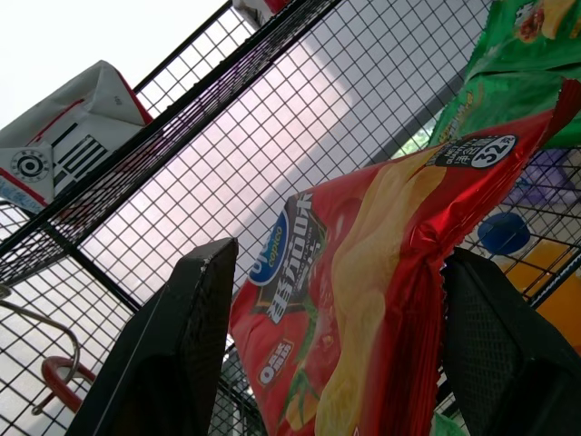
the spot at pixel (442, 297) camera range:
2.9 in
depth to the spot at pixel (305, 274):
5.4 in
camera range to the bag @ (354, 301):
3.4 in
